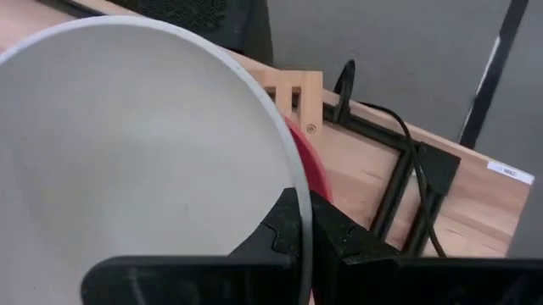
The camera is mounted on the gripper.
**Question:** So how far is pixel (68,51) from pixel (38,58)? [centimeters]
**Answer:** About 1.2 cm.

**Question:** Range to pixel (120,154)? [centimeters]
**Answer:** About 13.9 cm.

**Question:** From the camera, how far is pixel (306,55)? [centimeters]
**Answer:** About 123.2 cm.

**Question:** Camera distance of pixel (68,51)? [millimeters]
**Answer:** About 108 mm.

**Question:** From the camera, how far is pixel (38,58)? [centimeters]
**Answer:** About 10.8 cm.

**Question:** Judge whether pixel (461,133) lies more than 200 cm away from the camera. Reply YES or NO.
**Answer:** NO.

